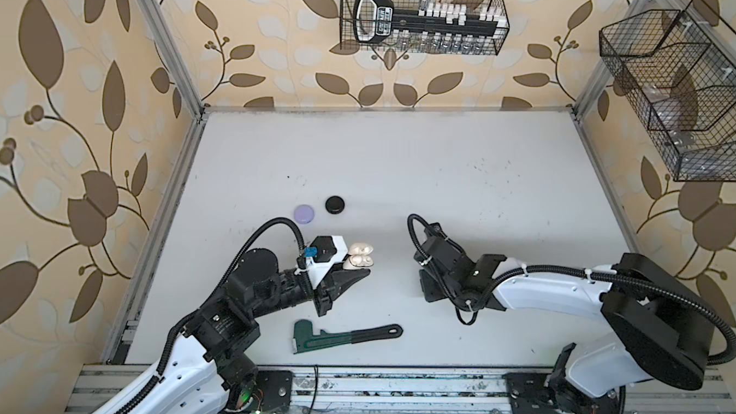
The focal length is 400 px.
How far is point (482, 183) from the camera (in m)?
1.060
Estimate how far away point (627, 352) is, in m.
0.471
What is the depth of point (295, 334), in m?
0.806
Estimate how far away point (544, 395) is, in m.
0.746
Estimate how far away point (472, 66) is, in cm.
114.0
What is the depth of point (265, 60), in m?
1.125
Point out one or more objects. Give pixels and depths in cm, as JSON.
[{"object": "purple earbud case", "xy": [304, 214], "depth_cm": 99.1}, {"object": "black round earbud case", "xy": [334, 205], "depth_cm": 100.3}, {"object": "side wire basket", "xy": [689, 83], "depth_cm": 81.2}, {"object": "green pipe wrench", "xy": [303, 339], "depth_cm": 80.1}]
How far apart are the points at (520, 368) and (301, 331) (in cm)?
43.6
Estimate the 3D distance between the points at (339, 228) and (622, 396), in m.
0.633
